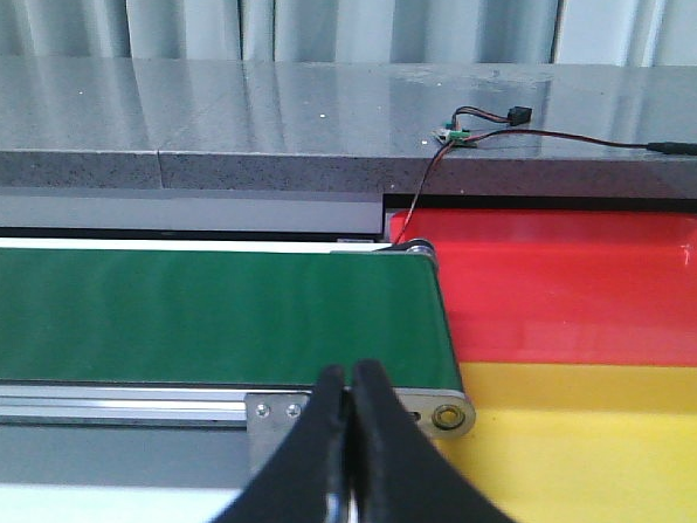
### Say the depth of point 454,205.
59.0 centimetres, roughly.

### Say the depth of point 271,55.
108.8 centimetres, roughly.

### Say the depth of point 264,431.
30.2 centimetres, roughly.

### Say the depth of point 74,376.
30.4 centimetres, roughly.

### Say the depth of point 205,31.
106.4 centimetres, roughly.

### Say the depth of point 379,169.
56.1 centimetres, roughly.

